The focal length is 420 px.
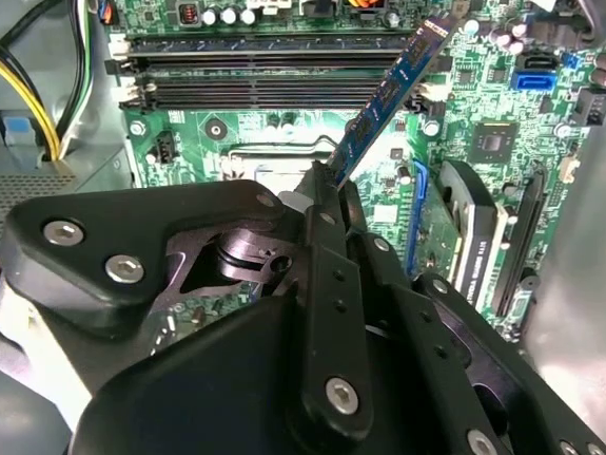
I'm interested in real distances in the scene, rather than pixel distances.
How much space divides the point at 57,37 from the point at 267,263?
0.187 m

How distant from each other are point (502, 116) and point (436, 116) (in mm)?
33

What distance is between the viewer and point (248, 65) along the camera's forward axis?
0.655ft

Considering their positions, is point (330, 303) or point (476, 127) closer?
point (330, 303)

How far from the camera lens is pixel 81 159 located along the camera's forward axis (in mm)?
226

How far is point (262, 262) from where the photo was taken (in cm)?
11.7

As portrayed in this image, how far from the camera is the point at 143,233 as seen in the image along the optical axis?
82 mm

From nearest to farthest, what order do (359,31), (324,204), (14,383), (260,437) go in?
1. (260,437)
2. (324,204)
3. (14,383)
4. (359,31)

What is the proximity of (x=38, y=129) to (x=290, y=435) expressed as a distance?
0.823 ft

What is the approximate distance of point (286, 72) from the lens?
204mm

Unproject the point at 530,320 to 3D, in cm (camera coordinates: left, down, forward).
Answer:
(-15.3, 6.2, 28.1)

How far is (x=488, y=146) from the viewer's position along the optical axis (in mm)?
220

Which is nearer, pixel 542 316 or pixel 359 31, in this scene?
pixel 359 31

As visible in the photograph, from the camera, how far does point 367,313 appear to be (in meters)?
0.110

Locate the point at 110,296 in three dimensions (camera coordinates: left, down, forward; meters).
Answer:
(0.031, 0.011, 0.067)

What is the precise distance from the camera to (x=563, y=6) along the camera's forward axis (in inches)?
6.86

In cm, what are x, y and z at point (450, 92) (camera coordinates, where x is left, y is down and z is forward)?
(-7.3, -6.7, 20.6)

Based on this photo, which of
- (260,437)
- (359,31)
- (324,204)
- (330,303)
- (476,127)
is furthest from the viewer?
(476,127)

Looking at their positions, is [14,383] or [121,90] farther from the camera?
[121,90]

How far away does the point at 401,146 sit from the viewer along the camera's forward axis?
8.81 inches

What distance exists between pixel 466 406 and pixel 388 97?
4.19 inches

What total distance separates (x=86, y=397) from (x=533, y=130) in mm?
227

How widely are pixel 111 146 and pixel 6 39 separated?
72mm
